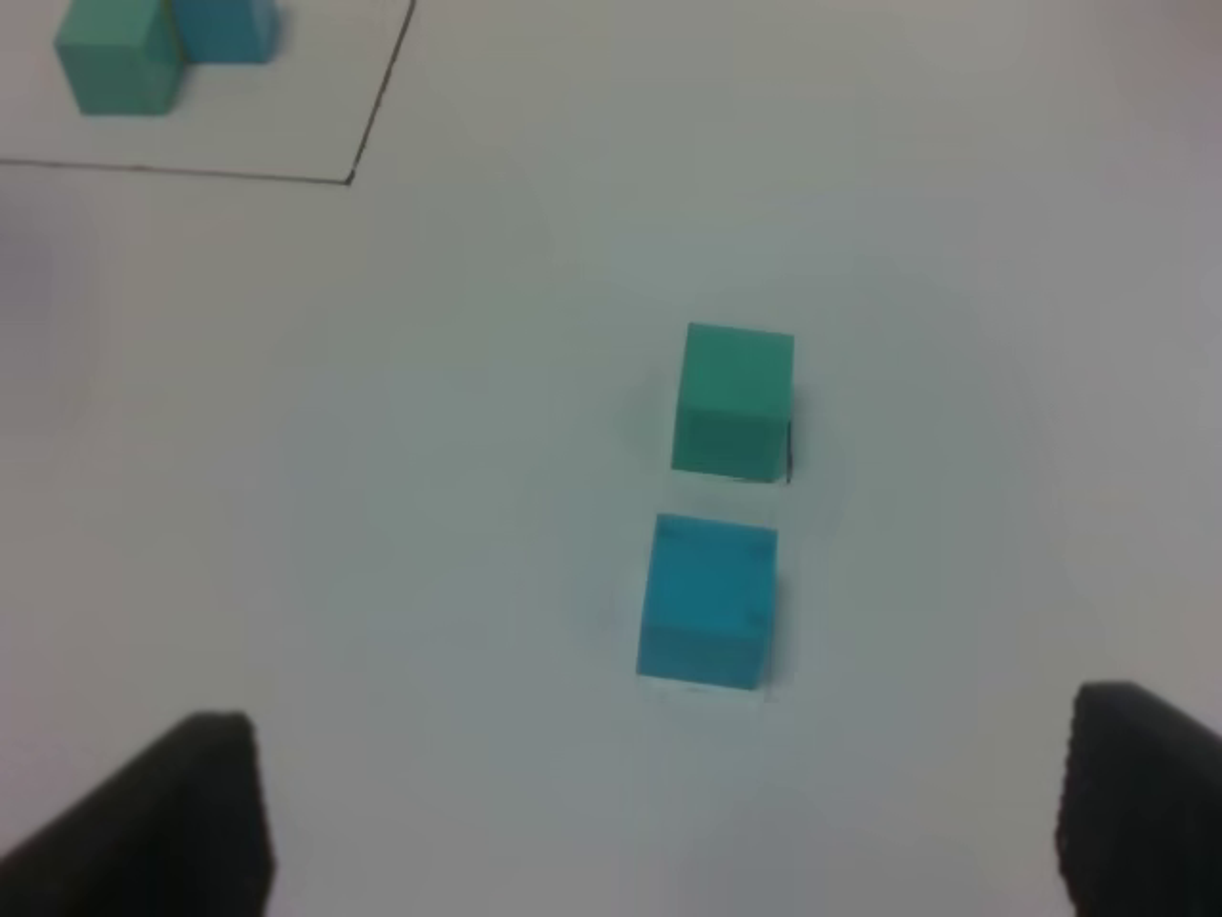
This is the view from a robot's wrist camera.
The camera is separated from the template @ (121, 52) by 50.1 cm.
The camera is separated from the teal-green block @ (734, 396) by 39.9 cm.
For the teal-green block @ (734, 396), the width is 3.9 cm.
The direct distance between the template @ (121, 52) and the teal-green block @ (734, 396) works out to 31.3 cm.
